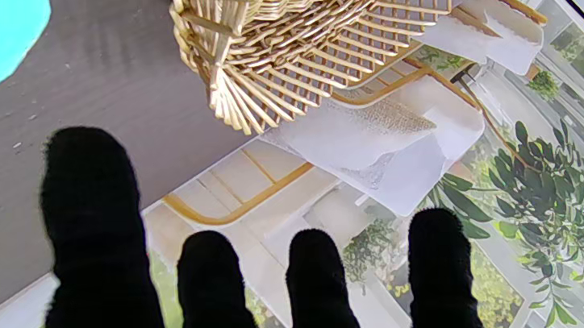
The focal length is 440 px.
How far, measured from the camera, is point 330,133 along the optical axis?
611 mm

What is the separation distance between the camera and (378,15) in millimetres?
390

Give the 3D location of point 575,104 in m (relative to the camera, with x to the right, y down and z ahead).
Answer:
(0.673, -0.141, 1.022)

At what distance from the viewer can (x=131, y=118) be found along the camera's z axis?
346mm

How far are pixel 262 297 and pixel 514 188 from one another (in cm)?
51.6

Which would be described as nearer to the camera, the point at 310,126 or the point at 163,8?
the point at 163,8

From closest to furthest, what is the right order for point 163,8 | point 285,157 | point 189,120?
point 163,8, point 189,120, point 285,157

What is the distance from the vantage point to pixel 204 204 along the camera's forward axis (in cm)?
54.5

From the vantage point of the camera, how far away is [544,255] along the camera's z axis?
70.9cm

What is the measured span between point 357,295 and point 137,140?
31.4cm

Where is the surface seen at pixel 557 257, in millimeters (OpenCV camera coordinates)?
(460, 161, 723)

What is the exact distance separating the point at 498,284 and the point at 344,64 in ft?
1.498

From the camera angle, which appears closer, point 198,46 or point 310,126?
point 198,46

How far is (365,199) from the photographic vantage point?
1.945 feet

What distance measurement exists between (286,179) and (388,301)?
0.205 m

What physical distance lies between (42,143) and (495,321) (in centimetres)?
59.2

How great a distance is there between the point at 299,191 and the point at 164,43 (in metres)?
0.313

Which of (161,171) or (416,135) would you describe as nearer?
(161,171)

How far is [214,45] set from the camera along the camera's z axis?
0.200 metres

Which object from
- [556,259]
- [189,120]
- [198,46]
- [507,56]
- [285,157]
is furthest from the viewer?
[507,56]

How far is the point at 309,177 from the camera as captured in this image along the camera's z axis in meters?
0.590

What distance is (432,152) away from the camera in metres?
0.674

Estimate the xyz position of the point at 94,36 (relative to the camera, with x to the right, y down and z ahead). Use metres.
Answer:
(-0.105, -0.067, 0.249)
